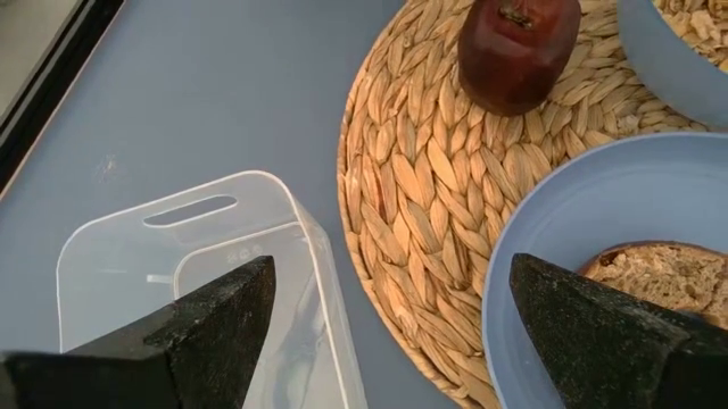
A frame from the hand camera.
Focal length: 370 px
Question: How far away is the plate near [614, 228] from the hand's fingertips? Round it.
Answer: 16 cm

